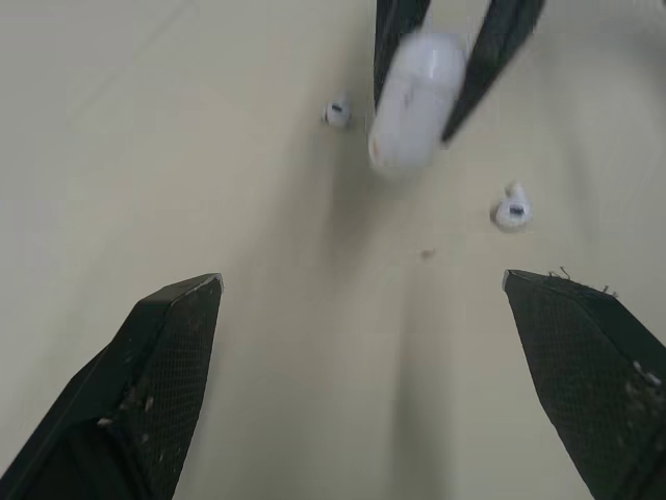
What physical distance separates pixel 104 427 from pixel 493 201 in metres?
0.18

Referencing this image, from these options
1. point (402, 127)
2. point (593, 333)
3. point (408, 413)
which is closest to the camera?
point (593, 333)

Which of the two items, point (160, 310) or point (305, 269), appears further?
point (305, 269)

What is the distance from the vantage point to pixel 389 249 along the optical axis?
0.18 metres

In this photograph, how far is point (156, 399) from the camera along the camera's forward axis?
0.06 metres

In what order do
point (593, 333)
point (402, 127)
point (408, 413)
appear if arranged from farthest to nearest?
point (408, 413) > point (402, 127) > point (593, 333)

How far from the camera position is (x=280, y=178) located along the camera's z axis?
0.20 metres

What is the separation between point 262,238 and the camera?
0.18 metres

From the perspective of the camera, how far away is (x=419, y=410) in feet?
0.46

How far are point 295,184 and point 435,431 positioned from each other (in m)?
0.12

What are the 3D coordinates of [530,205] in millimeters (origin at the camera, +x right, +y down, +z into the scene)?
(93, -22, 193)

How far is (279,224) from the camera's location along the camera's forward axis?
185 mm

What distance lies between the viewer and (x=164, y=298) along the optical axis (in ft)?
0.24

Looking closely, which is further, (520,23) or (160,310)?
(520,23)

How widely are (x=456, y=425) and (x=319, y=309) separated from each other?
2.52 inches

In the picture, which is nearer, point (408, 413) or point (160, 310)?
point (160, 310)

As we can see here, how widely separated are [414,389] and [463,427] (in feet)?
0.07

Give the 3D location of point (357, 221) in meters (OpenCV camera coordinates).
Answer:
(0.010, -0.014, 0.188)

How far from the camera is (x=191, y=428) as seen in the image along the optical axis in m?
0.08

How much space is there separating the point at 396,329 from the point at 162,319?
106 mm

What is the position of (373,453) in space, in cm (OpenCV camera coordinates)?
(1.2, 6.7, 13.2)

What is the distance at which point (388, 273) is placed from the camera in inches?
6.82

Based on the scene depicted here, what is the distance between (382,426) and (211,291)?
81 mm
